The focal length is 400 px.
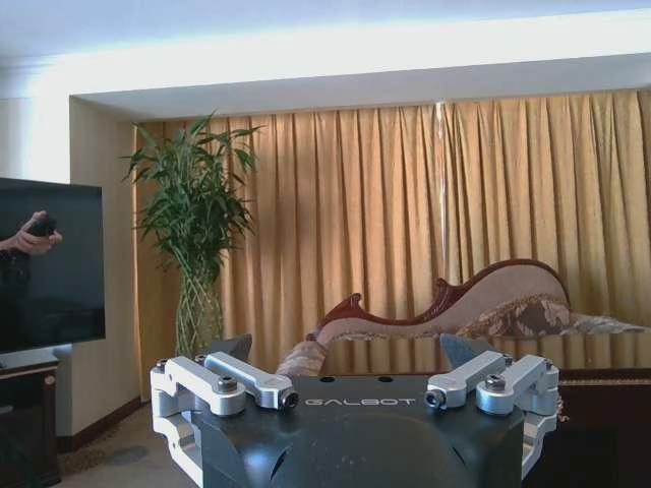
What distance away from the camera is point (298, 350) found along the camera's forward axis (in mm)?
2365

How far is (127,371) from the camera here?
3.11m

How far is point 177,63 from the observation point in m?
2.53

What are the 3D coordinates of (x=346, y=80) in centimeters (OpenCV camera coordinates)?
(12.6, -108.3, 256.6)

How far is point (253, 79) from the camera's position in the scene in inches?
98.58

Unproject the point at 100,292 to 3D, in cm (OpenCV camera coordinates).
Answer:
(-137.9, 26.1, 242.7)

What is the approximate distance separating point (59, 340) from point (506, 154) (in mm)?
3373

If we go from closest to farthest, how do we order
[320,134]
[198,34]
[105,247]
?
[198,34] → [105,247] → [320,134]

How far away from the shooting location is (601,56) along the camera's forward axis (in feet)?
7.74

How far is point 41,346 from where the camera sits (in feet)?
7.28

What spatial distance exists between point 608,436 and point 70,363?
2798 mm

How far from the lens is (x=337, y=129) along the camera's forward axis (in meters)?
3.27

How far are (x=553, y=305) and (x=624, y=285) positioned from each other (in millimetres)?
1259

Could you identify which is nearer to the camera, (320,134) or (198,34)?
(198,34)

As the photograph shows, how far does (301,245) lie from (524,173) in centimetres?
186.5

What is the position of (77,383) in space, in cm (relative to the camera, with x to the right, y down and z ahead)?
(-160.9, 86.9, 257.1)

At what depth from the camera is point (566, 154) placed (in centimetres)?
314.8

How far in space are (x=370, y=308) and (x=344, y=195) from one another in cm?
92.9

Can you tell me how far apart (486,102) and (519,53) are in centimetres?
86.6

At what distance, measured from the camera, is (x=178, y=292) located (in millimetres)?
3314

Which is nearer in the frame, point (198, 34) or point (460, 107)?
point (198, 34)

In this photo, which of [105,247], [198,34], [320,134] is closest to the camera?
[198,34]

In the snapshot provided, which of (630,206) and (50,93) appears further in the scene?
(630,206)
